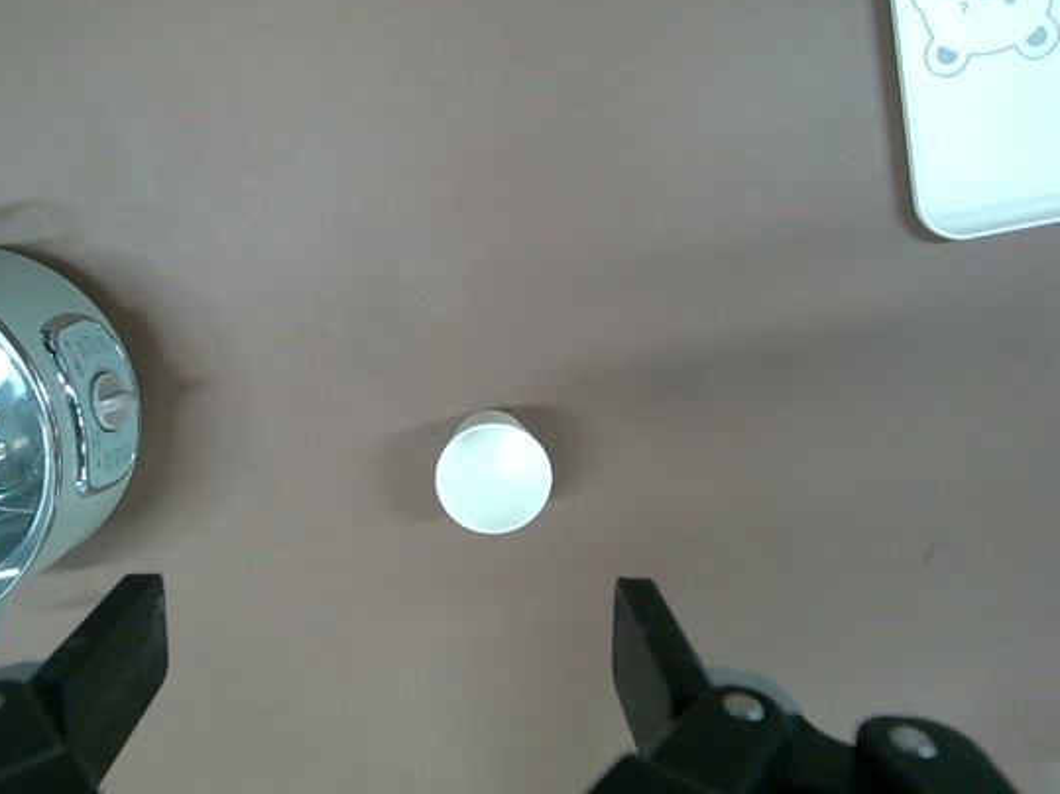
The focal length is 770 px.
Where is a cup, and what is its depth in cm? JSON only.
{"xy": [494, 470], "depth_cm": 50.5}
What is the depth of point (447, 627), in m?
0.611
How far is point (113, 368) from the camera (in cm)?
52.4
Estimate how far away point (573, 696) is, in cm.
61.3
